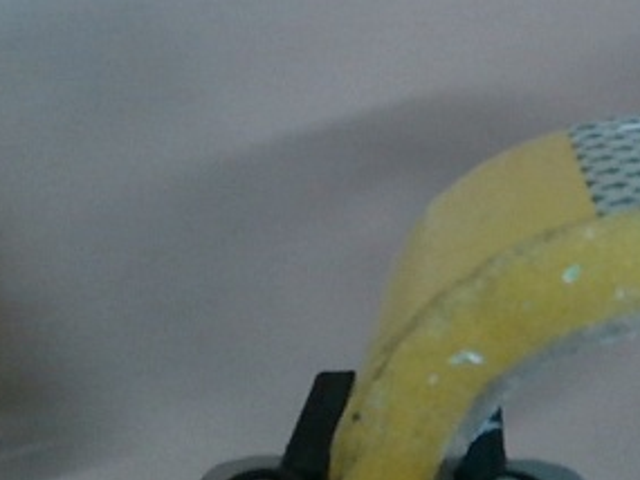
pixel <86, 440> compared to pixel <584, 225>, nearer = pixel <584, 225>
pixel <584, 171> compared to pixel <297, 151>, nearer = pixel <584, 171>
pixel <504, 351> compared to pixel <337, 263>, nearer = pixel <504, 351>
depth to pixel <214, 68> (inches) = 9.8
